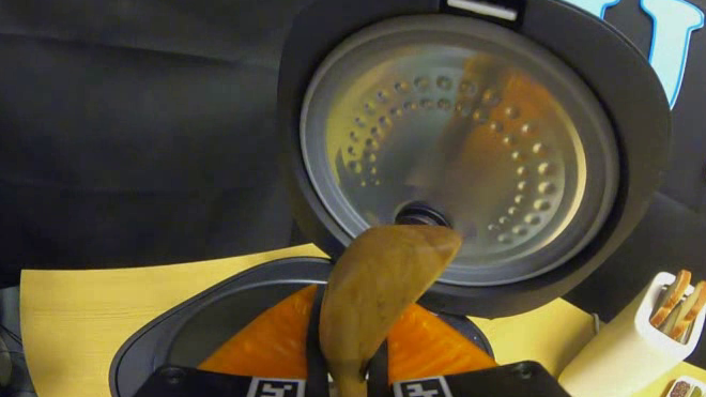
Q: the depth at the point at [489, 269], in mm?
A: 235
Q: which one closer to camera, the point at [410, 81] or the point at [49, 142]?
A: point at [410, 81]
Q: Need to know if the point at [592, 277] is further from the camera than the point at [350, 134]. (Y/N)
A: Y
